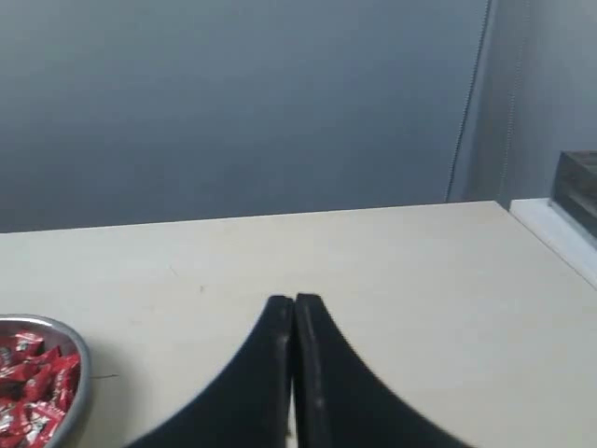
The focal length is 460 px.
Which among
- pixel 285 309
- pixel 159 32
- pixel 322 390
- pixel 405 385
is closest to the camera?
pixel 322 390

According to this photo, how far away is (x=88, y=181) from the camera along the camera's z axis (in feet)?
2.768

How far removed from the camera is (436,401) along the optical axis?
0.389 meters

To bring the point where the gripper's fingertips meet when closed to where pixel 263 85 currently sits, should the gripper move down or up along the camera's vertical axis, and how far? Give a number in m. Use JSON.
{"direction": "up", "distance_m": 0.242}

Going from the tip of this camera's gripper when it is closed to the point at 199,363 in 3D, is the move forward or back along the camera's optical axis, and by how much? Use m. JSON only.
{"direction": "forward", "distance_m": 0.314}

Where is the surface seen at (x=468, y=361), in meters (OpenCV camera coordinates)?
(0.159, 0.146, 0.429)

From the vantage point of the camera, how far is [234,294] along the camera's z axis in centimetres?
52.8

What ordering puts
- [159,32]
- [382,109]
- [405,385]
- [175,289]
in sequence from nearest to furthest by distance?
[405,385] < [175,289] < [159,32] < [382,109]

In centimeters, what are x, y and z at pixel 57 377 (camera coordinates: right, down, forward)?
(-20.1, 14.6, 39.0)

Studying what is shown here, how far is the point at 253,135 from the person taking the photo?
84.4cm

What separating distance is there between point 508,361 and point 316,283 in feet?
0.703

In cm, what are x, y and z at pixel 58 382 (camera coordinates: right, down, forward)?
(-19.9, 14.8, 38.7)

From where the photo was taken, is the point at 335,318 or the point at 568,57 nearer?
the point at 335,318

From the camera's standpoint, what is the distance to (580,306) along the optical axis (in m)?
0.495

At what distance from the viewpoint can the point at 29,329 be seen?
1.462 ft

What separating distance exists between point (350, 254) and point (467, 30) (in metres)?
0.493

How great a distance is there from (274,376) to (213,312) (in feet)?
1.448

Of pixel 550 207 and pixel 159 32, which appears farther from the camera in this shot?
pixel 159 32

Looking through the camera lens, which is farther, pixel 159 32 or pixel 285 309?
pixel 159 32

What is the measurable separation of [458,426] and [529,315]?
173mm

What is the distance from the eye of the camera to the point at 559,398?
39.0cm

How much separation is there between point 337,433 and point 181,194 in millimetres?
847

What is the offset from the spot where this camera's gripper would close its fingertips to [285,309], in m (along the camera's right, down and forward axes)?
(-0.002, -0.008, -0.015)

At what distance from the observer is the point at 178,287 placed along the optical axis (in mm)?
544

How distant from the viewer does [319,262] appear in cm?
58.4

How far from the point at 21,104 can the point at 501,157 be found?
85.5 centimetres

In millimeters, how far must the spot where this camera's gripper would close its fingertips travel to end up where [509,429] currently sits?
329
